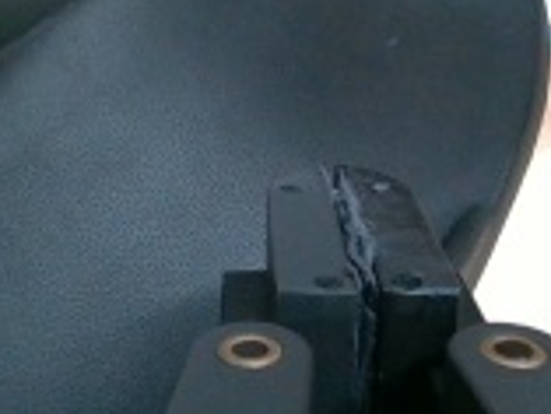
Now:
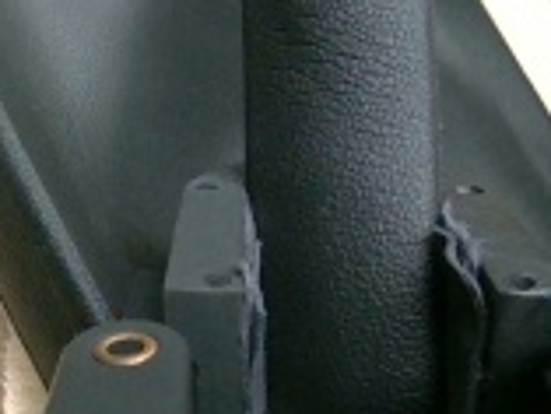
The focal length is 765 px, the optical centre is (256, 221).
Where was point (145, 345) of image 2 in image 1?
on the gripper
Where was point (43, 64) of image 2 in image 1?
out of view
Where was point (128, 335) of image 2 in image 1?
on the gripper
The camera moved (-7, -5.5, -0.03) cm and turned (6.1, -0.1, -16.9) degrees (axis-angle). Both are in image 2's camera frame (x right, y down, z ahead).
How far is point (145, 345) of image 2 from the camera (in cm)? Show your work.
In image 1: it moves with the camera, so can't triangulate
Depth: about 7.3 cm
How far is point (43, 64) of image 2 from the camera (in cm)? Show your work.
In image 1: out of view, so can't triangulate
Depth: about 11.5 cm
